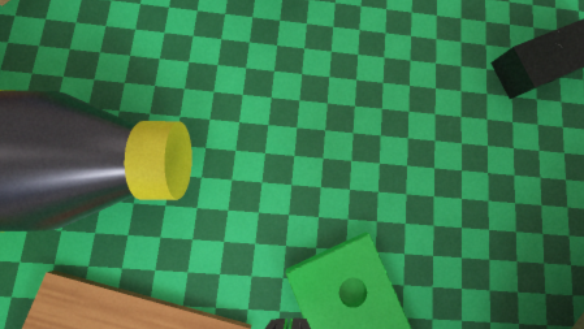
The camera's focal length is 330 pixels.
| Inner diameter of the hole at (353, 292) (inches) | 0.5 inches |
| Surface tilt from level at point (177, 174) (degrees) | 90 deg |
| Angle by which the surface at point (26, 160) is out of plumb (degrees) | 65 deg |
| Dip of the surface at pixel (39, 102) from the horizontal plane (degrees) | 51 deg |
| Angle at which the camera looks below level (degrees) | 83 deg |
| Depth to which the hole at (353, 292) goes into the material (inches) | 0.2 inches |
